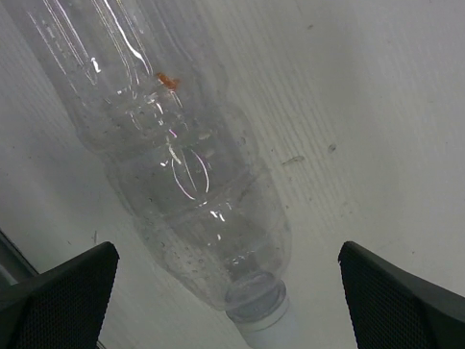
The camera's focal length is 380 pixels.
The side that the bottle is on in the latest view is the left.
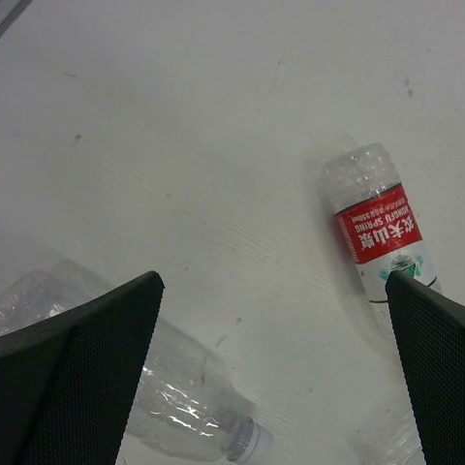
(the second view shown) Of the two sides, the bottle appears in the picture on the right.
